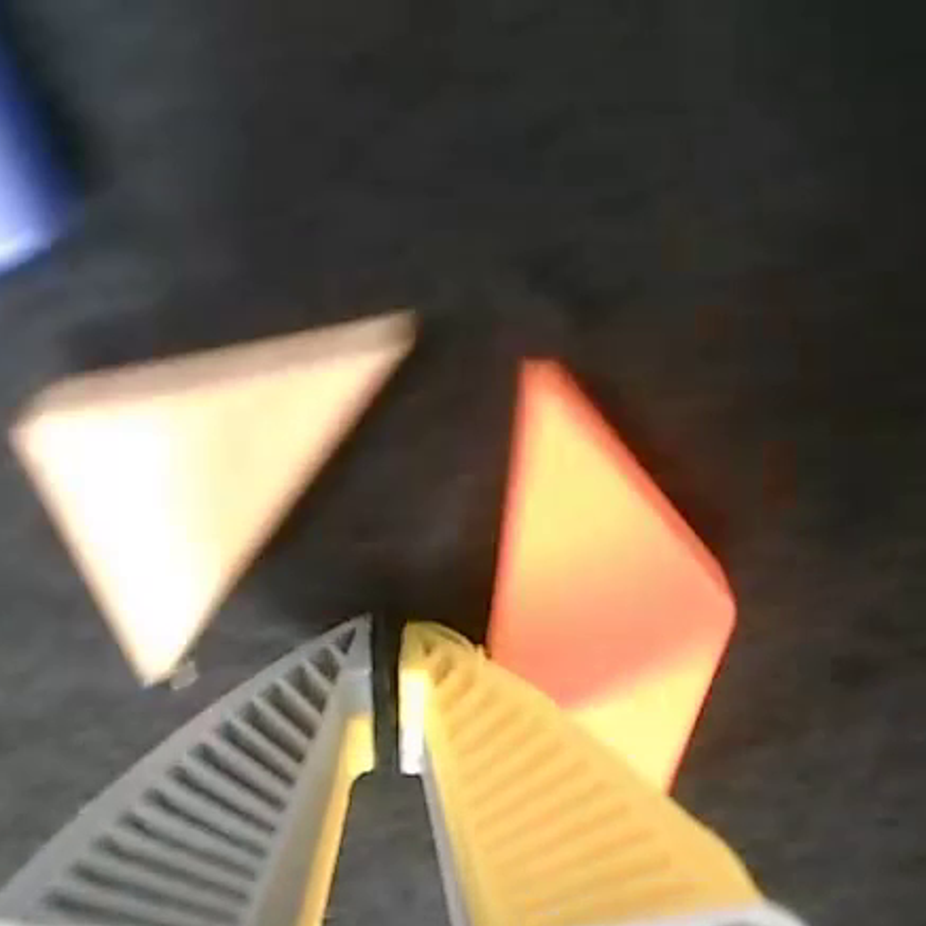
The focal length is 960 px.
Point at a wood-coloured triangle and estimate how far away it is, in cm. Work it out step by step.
Location: (193, 467)
Endpoints: (100, 371), (289, 508)
Size in pixels = √((289 - 100)² + (508 - 371)²) = 233 px
True size ≈ 2.6 cm
Distance from the camera = focal length · true size / size in pixels = 960 · 2.6 / 233 = 10.7 cm
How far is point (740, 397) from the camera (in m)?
0.110
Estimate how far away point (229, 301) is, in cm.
10.1
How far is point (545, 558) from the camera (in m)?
0.118
